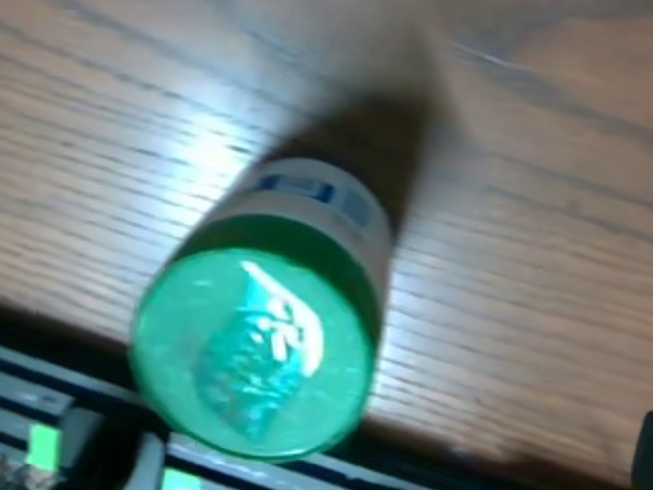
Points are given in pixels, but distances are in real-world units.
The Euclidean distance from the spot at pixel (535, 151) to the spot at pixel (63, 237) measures 182 millimetres.
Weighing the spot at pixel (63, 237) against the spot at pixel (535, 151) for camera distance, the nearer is the spot at pixel (535, 151).
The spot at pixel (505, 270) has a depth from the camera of 237 millimetres.
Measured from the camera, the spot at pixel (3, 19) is 227 millimetres away.
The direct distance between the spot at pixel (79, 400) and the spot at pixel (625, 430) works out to 216 millimetres.
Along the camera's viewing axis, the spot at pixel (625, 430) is 255 millimetres out.
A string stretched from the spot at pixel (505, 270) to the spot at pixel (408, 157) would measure 54 millimetres.
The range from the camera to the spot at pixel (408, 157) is 226 millimetres.
